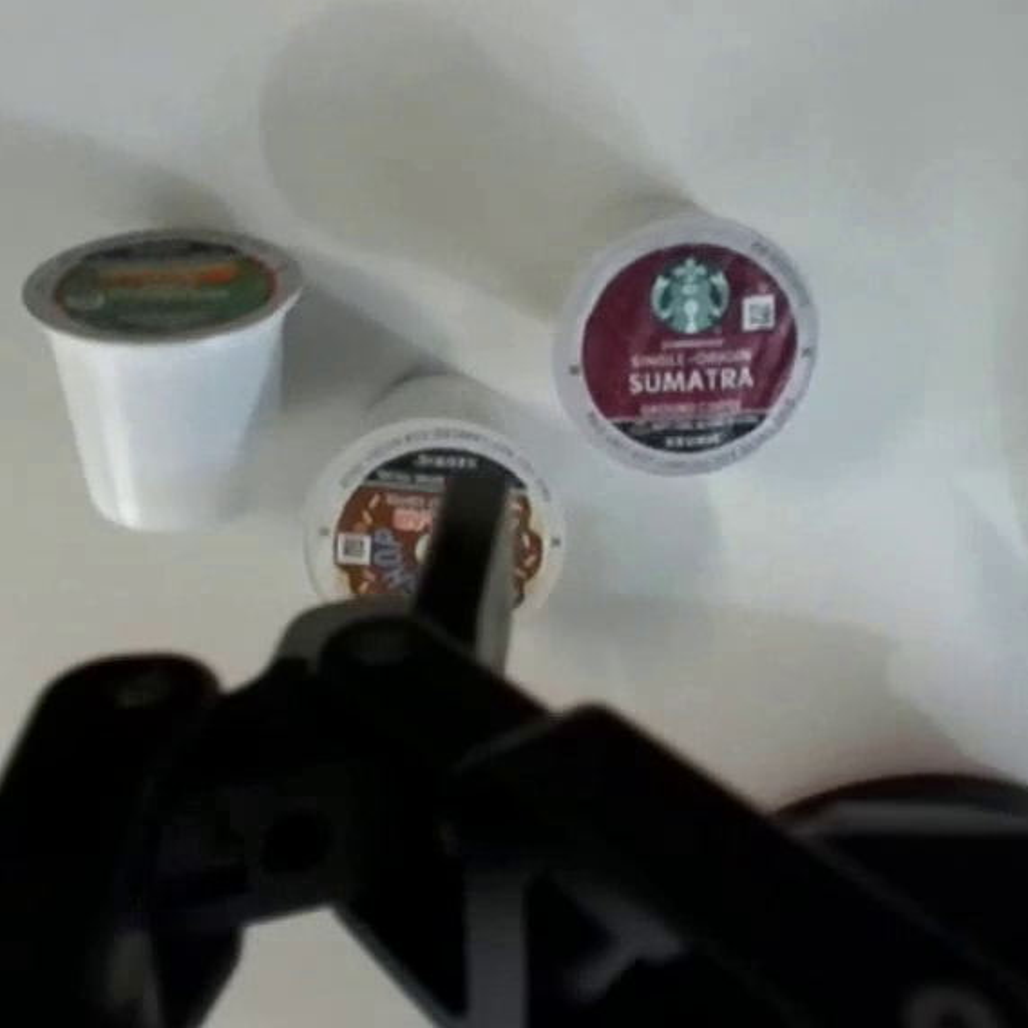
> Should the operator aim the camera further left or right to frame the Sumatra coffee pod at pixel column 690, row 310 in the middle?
Right
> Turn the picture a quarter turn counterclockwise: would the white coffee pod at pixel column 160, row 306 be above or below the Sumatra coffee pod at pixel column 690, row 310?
Below
